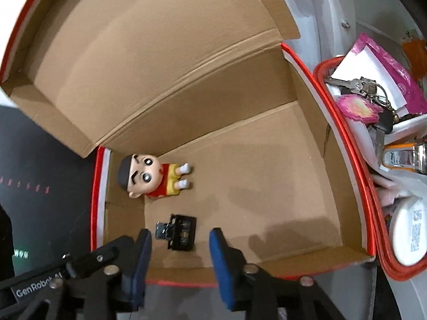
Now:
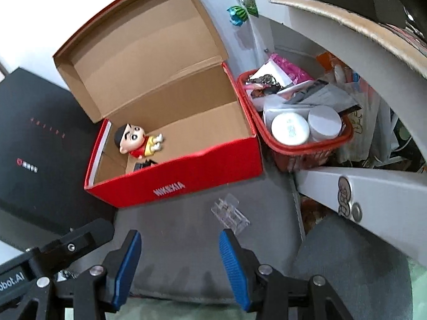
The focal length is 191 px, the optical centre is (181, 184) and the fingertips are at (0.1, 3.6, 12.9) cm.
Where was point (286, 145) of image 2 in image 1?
[403, 269]
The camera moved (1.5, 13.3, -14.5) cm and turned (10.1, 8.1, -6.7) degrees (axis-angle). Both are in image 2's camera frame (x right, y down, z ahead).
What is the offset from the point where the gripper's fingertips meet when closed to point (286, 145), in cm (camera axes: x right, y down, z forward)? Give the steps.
In image 1: (403, 269)
Lens distortion: too large to triangulate
Estimated depth ≈ 20.2 cm
Right of the camera ≈ 12.7 cm
Down from the camera ≈ -4.6 cm
From the fingertips = (right, down, depth) - fingertips = (12.7, -4.6, 20.2) - (0.1, 3.6, 12.9) = (12.6, -8.2, 7.3) cm
Between the fingers? no
